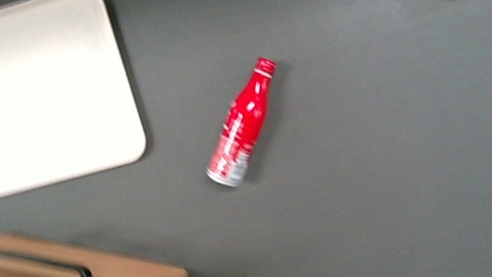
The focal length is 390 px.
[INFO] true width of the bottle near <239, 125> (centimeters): 5.0
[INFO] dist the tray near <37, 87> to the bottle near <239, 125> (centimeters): 32.0
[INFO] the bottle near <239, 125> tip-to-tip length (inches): 7.3
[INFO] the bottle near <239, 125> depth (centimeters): 53.8
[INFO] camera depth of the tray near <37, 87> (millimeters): 580
